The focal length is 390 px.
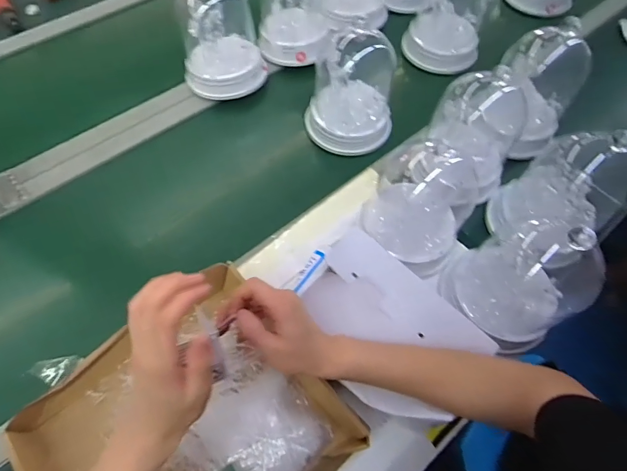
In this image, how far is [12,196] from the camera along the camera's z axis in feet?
2.11

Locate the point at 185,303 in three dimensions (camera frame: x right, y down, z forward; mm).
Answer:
(-104, 55, 320)

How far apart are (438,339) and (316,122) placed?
0.43 metres

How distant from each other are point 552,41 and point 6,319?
4.301ft

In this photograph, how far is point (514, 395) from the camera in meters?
0.40

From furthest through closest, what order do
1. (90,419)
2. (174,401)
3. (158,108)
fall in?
(158,108) → (90,419) → (174,401)

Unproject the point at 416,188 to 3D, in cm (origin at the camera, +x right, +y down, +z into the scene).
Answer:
(12.8, -5.8, 49.0)

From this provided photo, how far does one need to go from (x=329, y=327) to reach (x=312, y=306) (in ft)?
0.11

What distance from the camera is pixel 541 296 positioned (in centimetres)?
51.3

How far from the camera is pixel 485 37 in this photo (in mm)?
1011

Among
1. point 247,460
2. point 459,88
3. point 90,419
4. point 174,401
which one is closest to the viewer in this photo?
point 174,401

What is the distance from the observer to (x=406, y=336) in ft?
1.59

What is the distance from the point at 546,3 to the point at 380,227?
75.8 cm

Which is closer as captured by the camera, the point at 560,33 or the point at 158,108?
the point at 560,33

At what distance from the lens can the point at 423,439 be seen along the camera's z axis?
495 millimetres

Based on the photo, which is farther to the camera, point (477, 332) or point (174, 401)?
point (477, 332)

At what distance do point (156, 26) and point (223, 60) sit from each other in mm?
318

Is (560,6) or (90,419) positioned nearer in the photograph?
(90,419)

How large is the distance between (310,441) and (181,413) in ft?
0.58

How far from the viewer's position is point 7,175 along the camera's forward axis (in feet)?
2.20

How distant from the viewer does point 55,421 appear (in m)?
0.48

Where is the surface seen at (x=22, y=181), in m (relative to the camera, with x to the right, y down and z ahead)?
(-0.487, -0.091, 0.659)

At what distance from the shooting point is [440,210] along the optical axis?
1.884 ft
